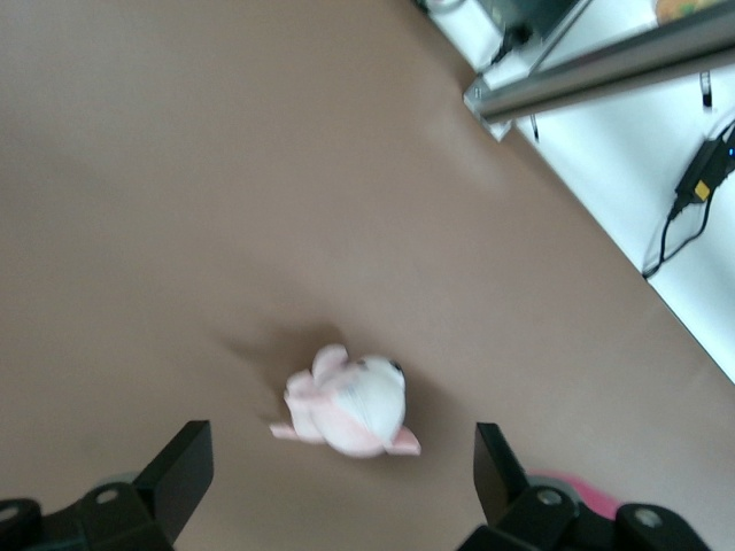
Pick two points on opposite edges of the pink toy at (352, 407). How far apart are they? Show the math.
Actual span ≈ 10.2 cm
Edge pixels: (342, 452), (365, 357)
Span in the image = sqrt((365 - 342)^2 + (452 - 357)^2) = 98 px
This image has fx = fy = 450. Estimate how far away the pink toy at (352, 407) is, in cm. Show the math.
Distance = focal length * actual span / span in the image = 450 * 10.2 / 98 = 46.8 cm
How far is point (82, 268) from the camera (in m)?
0.50
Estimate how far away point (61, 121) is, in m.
0.47
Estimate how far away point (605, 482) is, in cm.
81.7
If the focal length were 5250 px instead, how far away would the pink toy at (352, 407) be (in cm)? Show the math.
Distance = focal length * actual span / span in the image = 5250 * 10.2 / 98 = 546.4 cm
